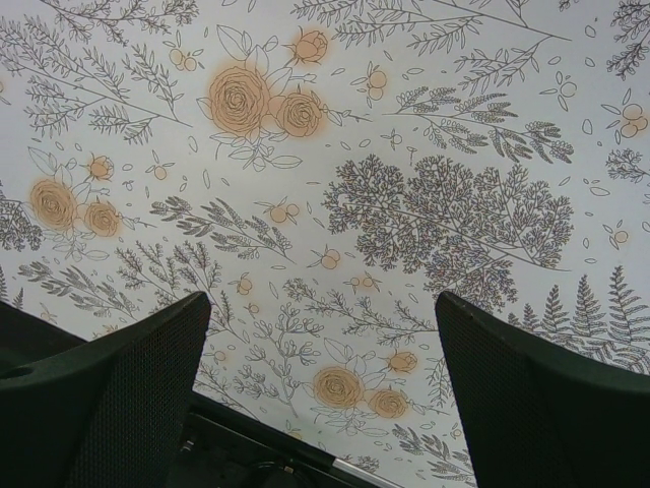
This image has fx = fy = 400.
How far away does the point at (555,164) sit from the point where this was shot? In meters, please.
0.234 m
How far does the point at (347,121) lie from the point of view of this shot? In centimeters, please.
24.7 cm
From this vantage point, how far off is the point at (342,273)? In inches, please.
11.0 in
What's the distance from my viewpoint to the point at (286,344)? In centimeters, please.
30.5 cm
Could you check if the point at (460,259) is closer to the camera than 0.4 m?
Yep
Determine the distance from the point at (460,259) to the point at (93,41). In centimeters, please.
28.0 cm
